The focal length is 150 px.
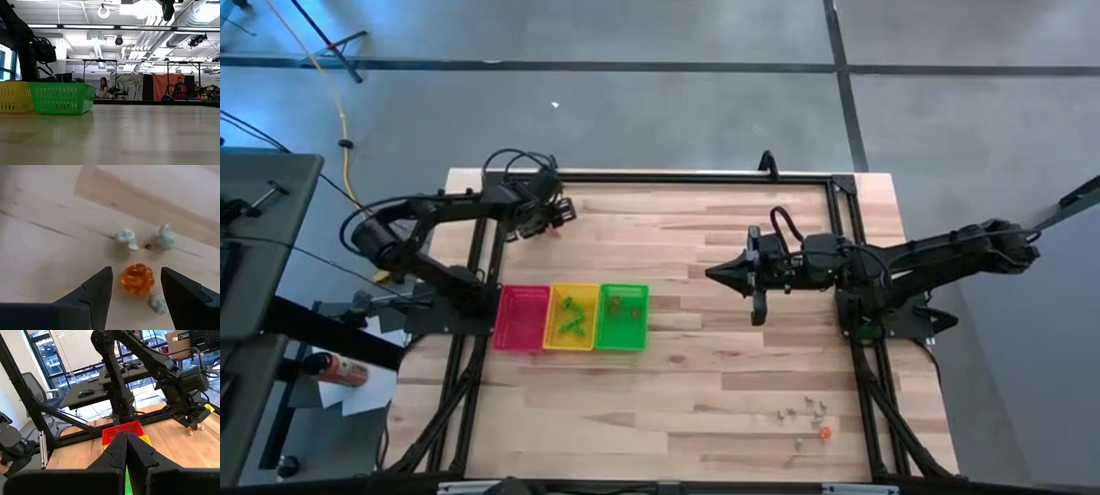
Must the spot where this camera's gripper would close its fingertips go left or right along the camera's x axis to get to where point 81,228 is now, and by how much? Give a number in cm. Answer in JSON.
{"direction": "left", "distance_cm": 4.0}

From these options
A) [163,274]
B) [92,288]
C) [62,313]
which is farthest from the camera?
[163,274]

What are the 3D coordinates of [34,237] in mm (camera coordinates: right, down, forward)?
(-49, -6, 102)

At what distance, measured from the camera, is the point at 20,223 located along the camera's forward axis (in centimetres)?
10.1

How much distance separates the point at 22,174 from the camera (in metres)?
0.100

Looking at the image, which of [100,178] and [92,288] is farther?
[100,178]

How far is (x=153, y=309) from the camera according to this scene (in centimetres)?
11.0

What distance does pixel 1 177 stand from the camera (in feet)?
0.325

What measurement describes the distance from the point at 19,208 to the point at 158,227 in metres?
0.094

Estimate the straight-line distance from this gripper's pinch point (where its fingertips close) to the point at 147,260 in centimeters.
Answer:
1.3

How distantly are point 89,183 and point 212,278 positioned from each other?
11.9 centimetres

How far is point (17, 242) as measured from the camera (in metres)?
0.102

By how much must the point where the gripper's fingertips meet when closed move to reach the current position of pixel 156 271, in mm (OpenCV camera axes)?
(14, -2, 1)

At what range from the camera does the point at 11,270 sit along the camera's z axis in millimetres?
103

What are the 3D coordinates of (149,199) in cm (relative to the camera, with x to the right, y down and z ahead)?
(2.8, -3.5, 10.5)

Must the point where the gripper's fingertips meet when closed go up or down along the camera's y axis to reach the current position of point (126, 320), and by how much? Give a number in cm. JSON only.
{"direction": "down", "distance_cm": 3.5}

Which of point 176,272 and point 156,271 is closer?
point 176,272

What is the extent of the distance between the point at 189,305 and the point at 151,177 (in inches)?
3.43

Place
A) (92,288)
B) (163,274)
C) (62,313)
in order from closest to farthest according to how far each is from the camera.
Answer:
(62,313) < (92,288) < (163,274)

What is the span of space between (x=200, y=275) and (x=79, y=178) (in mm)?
116

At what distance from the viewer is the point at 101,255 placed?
0.106 metres

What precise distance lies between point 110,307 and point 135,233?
0.057 meters

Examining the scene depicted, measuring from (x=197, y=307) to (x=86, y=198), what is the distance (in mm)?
90

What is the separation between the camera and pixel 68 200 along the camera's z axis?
0.102 meters

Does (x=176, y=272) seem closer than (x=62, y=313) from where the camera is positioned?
No

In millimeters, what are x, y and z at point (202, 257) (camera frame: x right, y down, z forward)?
(74, 8, 110)

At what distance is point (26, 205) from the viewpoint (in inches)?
3.97
